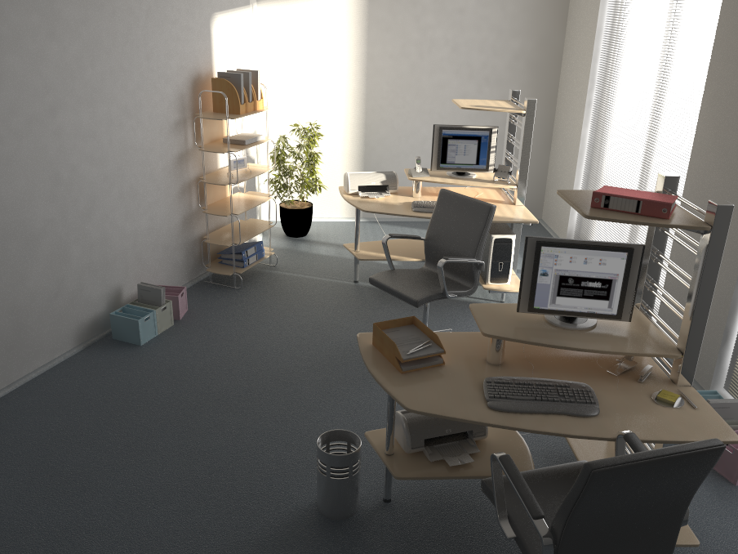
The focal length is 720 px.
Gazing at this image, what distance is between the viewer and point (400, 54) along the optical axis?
711cm

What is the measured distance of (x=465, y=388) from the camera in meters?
3.15

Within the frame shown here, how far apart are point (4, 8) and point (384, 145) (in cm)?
411

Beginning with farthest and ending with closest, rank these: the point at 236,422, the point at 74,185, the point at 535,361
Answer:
the point at 74,185
the point at 236,422
the point at 535,361

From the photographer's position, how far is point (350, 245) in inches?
242

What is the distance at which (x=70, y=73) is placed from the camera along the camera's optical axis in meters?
4.43

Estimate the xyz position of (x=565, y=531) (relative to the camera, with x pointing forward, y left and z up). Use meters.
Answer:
(2.31, -0.63, -0.81)

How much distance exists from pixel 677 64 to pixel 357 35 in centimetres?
301

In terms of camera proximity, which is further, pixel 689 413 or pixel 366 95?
pixel 366 95

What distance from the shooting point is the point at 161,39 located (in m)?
5.14

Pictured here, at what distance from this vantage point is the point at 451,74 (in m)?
7.22

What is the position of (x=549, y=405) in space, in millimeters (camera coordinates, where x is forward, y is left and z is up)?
(3006, -748, -534)

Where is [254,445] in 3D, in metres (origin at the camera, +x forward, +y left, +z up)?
(3.94, 0.63, -0.92)

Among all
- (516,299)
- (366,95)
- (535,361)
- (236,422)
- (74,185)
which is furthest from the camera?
(366,95)

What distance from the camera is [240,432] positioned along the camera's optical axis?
4047mm

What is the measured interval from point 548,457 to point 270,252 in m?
3.27

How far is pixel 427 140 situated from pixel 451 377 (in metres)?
4.61

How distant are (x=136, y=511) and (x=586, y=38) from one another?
5.50 m

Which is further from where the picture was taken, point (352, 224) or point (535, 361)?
point (352, 224)

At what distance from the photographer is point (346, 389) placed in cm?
451

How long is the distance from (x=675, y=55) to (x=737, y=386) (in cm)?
235

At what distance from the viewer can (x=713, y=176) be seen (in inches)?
178

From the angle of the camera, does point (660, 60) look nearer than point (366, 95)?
Yes
